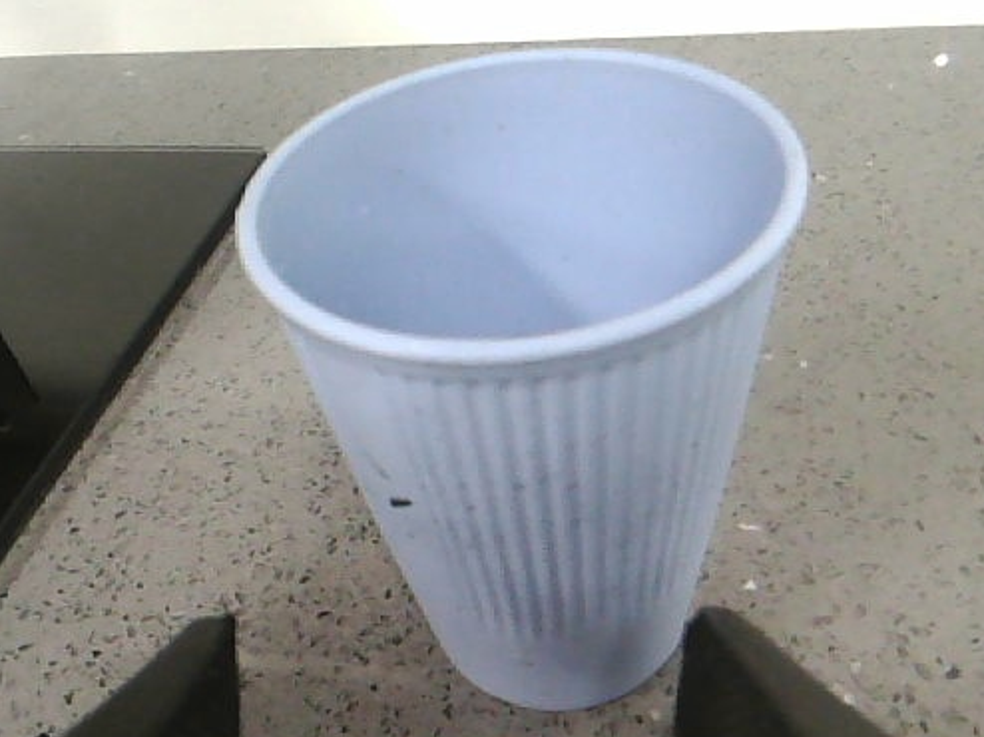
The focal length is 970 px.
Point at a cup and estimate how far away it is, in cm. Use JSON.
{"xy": [516, 251], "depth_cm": 19.2}
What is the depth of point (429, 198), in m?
0.18
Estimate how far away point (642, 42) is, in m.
0.41
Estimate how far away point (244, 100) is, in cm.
42.9
